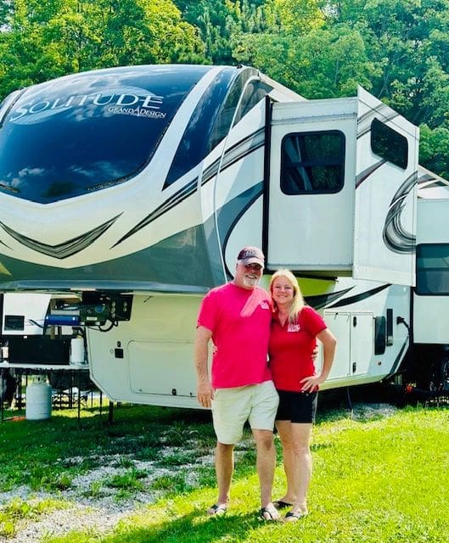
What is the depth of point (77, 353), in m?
10.055
